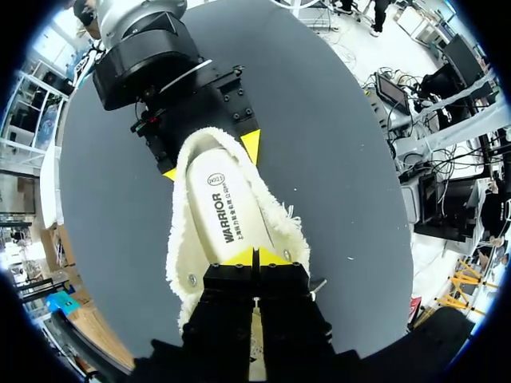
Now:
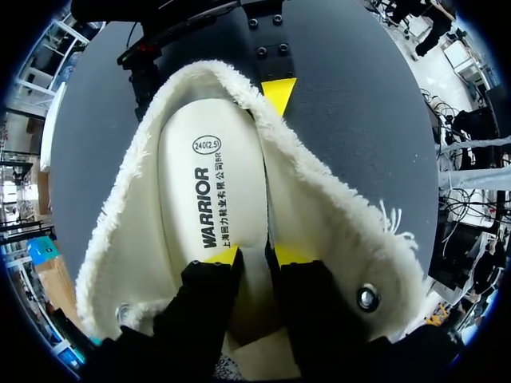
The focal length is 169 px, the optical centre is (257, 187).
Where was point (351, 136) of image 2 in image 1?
[305, 149]
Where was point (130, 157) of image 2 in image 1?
[178, 196]
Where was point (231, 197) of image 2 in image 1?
[238, 208]
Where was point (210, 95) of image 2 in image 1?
[210, 148]
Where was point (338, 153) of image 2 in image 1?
[297, 163]
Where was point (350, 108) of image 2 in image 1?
[301, 130]
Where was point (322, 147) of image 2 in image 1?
[286, 162]
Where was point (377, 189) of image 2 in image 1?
[332, 178]
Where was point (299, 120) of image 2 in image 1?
[267, 149]
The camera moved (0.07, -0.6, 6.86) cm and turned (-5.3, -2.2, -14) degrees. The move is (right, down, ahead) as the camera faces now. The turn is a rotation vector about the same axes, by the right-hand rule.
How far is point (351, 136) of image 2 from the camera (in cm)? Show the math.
Match in image 1: (305, 149)
Lens distortion: too large to triangulate
Depth ~ 11.1 cm
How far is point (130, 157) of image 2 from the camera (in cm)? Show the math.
Match in image 1: (178, 196)
Lens distortion: too large to triangulate
Depth ~ 6.1 cm
